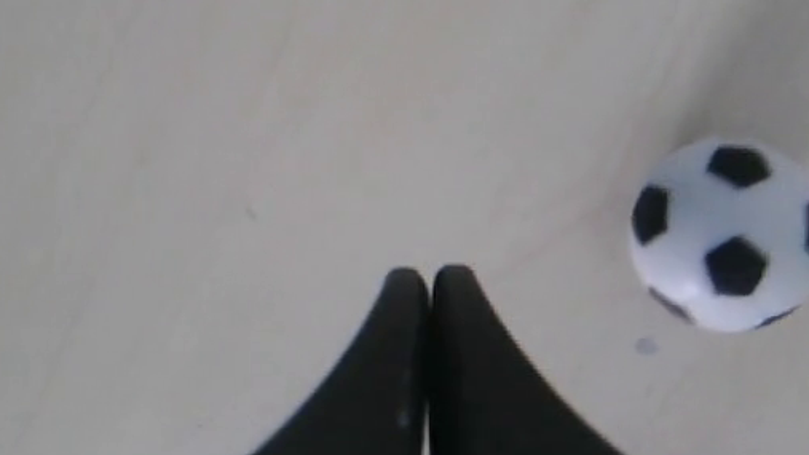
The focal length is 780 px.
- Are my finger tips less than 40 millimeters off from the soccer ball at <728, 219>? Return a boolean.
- false
